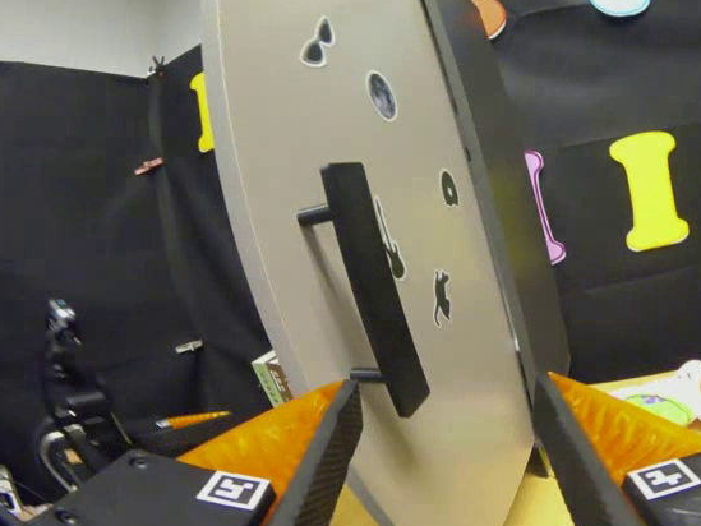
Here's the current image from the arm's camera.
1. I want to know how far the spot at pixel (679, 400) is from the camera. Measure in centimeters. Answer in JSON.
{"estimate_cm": 12.2}
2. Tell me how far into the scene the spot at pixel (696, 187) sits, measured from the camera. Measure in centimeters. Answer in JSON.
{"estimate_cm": 16.6}
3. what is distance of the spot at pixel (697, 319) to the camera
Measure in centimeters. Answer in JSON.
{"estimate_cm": 18.4}
